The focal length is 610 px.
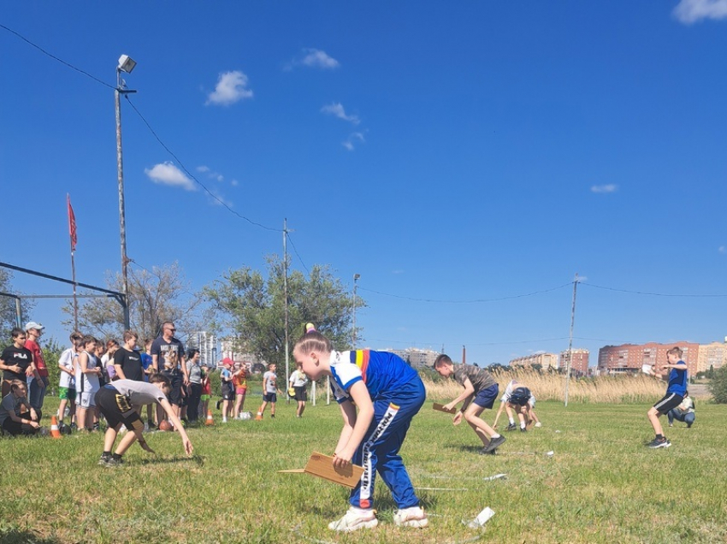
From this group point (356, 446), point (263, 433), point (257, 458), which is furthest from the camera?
point (263, 433)

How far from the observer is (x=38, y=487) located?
587cm

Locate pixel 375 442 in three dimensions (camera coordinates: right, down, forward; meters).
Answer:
(0.09, 1.36, 4.84)

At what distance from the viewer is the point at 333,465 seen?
4.49m

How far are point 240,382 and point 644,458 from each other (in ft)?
35.4

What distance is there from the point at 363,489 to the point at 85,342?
8506 millimetres

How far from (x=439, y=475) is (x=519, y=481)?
97 cm

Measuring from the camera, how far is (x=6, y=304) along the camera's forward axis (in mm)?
17828

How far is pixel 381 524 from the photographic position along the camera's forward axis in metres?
4.92

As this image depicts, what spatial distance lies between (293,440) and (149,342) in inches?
230

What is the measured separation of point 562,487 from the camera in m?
6.68

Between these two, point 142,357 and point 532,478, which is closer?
point 532,478

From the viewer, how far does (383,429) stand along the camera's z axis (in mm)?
4844

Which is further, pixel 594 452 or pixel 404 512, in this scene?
pixel 594 452

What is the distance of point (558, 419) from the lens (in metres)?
20.2

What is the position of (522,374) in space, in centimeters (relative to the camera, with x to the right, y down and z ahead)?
(942, 607, 3619)

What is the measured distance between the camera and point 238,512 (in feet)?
17.0

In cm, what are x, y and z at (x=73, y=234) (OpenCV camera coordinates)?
(-1249, -160, 2622)

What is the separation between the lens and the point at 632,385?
36.0 metres

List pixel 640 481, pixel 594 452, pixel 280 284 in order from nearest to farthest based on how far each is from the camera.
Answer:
pixel 640 481 < pixel 594 452 < pixel 280 284

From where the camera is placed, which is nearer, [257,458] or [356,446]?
[356,446]

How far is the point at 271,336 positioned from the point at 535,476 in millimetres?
50874

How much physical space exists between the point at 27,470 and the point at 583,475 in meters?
6.44
